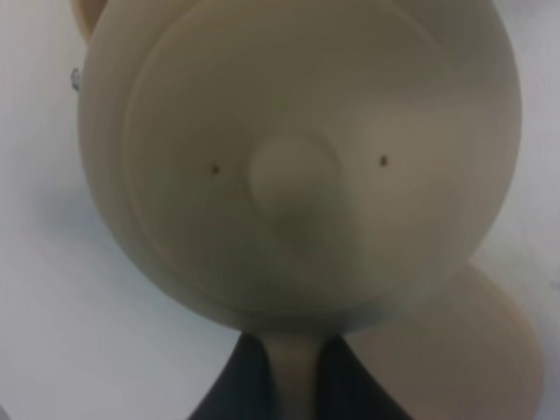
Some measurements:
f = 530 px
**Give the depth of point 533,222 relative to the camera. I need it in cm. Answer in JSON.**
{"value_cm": 20.2}

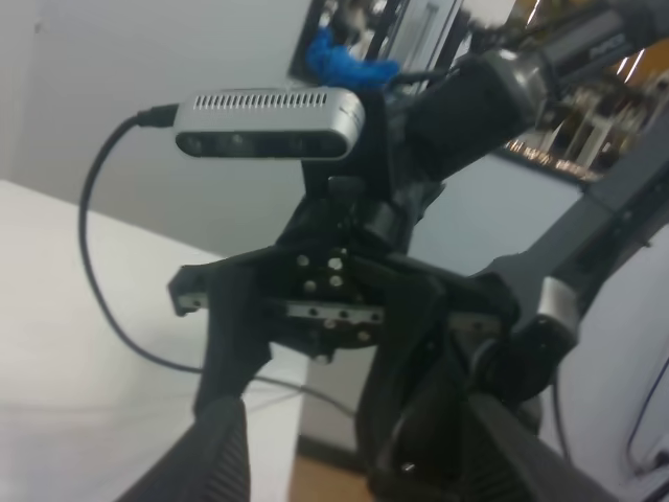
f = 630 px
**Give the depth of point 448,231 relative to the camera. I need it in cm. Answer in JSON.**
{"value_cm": 131.4}

